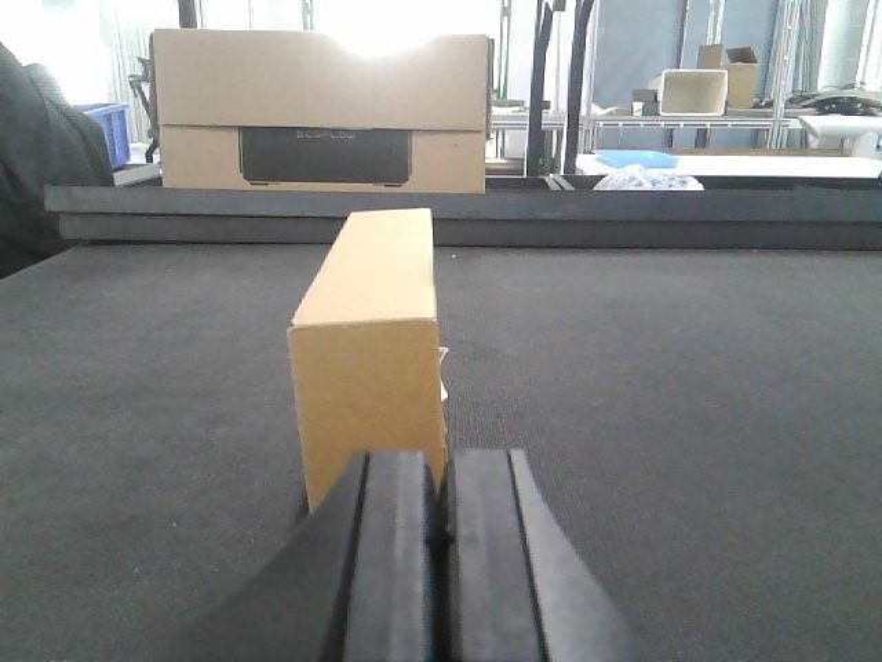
- Measured side to side, is the carton at (324, 133) larger than 10 centimetres?
Options: Yes | No
- Yes
- Which of the carton at (324, 133) and the package at (370, 373) is at the front, depth-wise?
Options: the carton | the package
- the package
- how long is the carton at (324, 133) actually, not in the image
Options: 21.8 centimetres | 46.2 centimetres | 10.3 centimetres | 4.8 centimetres
- 46.2 centimetres
- If you stretched a string from the carton at (324, 133) straight to the package at (370, 373), how long would it be?
Options: 158.1 centimetres | 35.5 centimetres | 74.9 centimetres | 16.8 centimetres
- 74.9 centimetres
